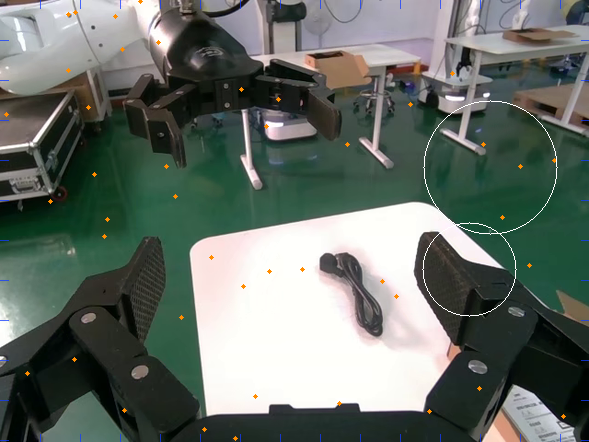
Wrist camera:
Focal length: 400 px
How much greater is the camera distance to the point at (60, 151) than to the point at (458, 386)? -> Approx. 262.7 centimeters
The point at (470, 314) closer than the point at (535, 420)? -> Yes
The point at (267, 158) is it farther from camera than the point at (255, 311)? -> Yes
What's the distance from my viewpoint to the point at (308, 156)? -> Approx. 311.2 centimeters
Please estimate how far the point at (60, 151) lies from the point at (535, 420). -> Approx. 301.1 centimeters
